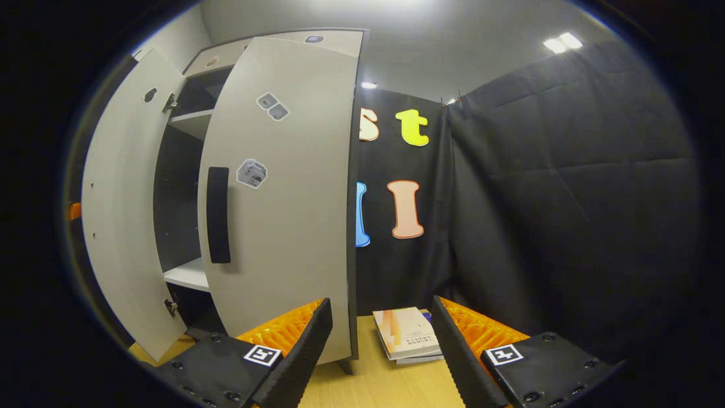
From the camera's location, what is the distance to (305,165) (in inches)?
13.05

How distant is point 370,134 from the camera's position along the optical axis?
99.1cm

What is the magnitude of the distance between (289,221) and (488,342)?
30.8cm

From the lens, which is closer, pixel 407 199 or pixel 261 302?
pixel 261 302

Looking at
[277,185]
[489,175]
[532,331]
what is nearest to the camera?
[277,185]

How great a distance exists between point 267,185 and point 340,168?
13.2cm

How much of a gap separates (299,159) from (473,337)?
336 mm

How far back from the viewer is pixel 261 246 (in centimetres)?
29.1

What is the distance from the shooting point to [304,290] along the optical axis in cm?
32.5

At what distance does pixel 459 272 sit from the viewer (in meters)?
0.924

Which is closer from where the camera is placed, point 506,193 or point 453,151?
point 506,193

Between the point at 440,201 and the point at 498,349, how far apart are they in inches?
41.63

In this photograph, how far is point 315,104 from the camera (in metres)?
0.334

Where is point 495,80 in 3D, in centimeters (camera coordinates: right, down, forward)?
(63.8, -71.2, 72.7)

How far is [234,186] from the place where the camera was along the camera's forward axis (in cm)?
27.0

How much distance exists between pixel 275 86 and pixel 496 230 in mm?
950

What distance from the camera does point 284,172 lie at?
1.027 feet

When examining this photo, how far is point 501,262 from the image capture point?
0.728 metres

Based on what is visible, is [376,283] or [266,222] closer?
[266,222]

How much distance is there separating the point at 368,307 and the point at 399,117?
1.119m

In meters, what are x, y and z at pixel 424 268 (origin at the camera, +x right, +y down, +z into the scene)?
(0.309, 0.370, 0.988)

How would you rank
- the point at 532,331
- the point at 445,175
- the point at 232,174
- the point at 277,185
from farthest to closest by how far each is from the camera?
the point at 445,175
the point at 532,331
the point at 277,185
the point at 232,174

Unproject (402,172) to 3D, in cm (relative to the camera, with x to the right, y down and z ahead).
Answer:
(19.1, -17.5, 100.8)
